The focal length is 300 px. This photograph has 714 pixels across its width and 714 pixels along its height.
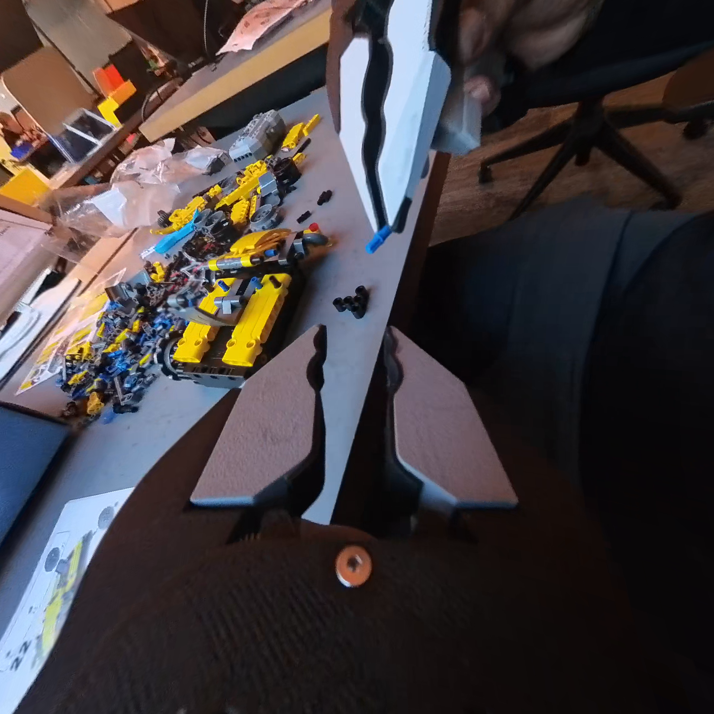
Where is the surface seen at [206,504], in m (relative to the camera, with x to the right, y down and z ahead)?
(-0.032, 0.031, 0.063)

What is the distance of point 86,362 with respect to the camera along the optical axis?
34.7 cm

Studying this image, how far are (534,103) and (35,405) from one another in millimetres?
1117

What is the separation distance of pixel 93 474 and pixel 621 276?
0.443 metres

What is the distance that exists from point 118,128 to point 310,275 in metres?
2.112

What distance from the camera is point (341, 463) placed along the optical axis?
0.157m

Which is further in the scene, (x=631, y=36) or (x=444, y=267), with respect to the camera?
(x=444, y=267)

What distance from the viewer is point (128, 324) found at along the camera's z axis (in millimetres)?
349

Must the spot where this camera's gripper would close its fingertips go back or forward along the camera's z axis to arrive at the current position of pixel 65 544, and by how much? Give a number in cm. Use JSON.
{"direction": "forward", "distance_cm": 5.8}

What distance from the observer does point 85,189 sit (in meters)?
0.449

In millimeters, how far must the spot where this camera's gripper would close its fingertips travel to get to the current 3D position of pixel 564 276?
209

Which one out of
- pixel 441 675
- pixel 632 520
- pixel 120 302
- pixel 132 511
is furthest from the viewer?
pixel 120 302

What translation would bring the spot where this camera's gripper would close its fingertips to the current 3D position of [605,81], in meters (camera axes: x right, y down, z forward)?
(0.536, -0.578, 0.493)

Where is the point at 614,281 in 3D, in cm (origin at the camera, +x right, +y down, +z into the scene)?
(19.9, -5.8, 23.1)

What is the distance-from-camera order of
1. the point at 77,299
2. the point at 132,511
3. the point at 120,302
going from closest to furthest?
the point at 132,511
the point at 120,302
the point at 77,299

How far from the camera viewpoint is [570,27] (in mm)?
169

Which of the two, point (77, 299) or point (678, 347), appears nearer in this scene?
point (678, 347)

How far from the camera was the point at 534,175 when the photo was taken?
43.69 inches

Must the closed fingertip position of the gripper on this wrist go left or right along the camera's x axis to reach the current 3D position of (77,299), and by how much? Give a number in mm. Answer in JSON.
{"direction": "left", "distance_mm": 466}

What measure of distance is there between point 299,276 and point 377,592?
0.724 ft

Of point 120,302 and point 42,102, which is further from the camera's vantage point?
point 42,102

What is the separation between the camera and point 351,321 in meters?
0.207

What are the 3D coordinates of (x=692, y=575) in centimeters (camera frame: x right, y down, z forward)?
(12.5, 8.1, 11.2)

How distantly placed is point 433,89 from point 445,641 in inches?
6.73

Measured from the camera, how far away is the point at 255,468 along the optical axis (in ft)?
0.229

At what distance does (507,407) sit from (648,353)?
8.7 centimetres

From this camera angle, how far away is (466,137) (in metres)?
0.149
